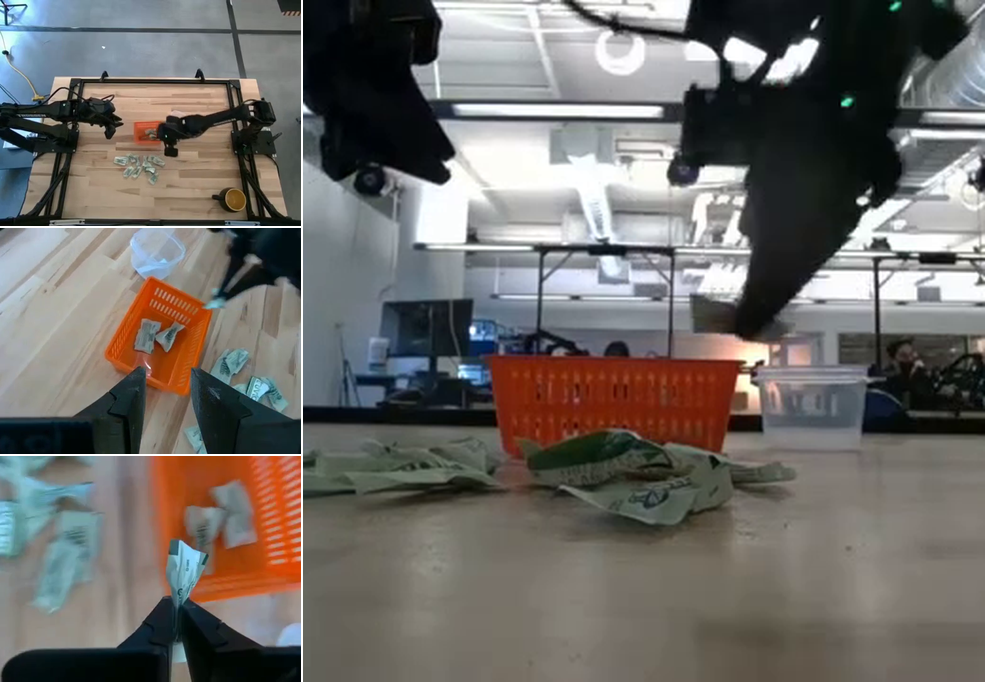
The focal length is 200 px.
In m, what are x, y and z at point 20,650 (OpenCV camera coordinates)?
(-0.113, 0.071, 0.180)

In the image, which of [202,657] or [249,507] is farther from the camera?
[249,507]

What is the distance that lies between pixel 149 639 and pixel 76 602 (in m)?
0.140

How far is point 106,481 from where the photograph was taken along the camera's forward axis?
200mm

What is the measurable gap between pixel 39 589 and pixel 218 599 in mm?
153

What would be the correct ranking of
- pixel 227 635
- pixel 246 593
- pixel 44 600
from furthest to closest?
pixel 44 600 > pixel 246 593 > pixel 227 635

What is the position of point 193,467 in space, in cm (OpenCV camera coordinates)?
(4.3, -10.2, 20.1)

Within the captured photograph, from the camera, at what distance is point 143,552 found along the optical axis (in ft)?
0.631

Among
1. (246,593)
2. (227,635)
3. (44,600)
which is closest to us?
(227,635)

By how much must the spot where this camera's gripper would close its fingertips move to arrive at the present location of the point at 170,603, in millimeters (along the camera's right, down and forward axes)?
(-4, -3, -12)

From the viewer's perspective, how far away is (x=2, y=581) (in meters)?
0.186

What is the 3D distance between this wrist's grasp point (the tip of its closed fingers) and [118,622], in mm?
91

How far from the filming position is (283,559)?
0.570ft

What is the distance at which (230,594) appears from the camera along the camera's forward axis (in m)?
0.139

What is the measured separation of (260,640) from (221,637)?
152 mm

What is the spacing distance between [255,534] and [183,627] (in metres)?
0.142

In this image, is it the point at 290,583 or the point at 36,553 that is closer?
the point at 290,583

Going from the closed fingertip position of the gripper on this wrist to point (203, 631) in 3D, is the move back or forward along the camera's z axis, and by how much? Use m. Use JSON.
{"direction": "back", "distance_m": 0.041}

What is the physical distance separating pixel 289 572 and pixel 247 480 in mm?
96

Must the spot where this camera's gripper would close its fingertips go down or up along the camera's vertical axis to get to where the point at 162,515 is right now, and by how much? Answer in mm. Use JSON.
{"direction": "up", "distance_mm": 70}

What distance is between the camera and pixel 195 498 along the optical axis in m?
0.199

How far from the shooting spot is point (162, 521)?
0.194m

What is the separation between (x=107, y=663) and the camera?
3.6 cm

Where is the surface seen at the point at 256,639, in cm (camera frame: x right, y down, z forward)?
(9.9, 6.5, 18.5)

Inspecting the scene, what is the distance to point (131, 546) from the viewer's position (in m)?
0.193

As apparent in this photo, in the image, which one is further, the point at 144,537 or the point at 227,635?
the point at 144,537

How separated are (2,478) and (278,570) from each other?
0.883 ft
